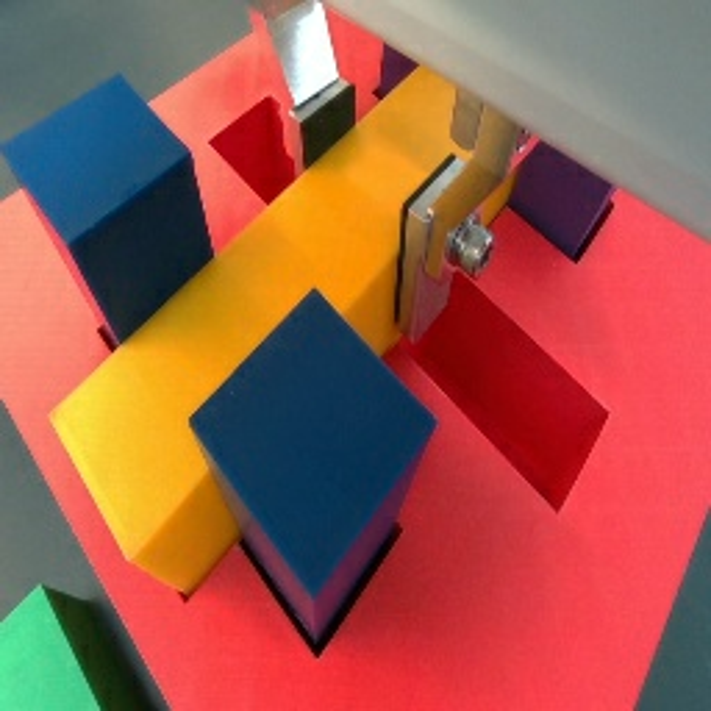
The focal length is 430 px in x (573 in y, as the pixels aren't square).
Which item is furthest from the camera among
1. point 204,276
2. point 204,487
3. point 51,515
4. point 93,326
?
point 51,515

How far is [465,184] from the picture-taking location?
0.344ft

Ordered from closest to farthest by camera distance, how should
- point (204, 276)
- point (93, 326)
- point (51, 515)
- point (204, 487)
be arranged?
point (204, 487) → point (204, 276) → point (93, 326) → point (51, 515)

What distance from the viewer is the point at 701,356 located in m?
0.147

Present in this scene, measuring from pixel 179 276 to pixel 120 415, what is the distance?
0.030 m

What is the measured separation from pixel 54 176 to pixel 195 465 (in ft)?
0.178

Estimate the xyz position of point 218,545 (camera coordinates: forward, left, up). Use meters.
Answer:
(0.112, 0.034, -0.037)

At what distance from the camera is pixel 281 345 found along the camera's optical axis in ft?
0.239

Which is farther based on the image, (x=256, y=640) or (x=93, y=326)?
(x=93, y=326)

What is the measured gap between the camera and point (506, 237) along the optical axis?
165 millimetres

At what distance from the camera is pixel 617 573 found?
0.388 feet

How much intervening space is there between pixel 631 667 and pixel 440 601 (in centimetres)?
4.9

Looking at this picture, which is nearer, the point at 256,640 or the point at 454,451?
the point at 256,640

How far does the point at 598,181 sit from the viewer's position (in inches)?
5.68

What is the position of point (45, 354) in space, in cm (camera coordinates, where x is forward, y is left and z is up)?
(13.6, 9.6, 0.0)

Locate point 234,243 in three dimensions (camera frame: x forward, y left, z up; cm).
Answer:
(11.9, 3.1, 2.3)

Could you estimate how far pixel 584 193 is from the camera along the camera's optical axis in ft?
0.489

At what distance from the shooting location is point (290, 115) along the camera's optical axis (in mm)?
127

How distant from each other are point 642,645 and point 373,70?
7.49 inches

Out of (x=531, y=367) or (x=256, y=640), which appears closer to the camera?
(x=256, y=640)

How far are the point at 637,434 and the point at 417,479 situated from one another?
7.2 cm

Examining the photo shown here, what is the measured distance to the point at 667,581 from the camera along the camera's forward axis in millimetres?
118

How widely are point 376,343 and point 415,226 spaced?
0.117ft
